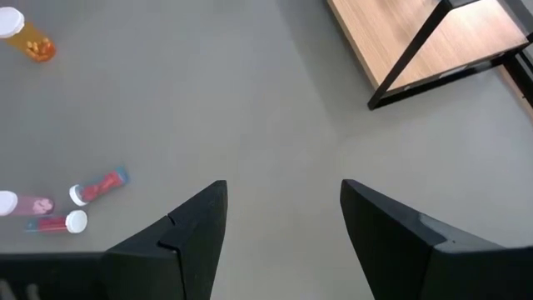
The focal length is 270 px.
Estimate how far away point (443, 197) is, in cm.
32.5
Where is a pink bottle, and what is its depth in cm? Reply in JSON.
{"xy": [17, 205], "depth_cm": 29.9}
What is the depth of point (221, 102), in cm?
37.7
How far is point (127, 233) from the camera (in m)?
0.333
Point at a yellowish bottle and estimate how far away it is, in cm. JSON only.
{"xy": [21, 34], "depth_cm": 36.7}
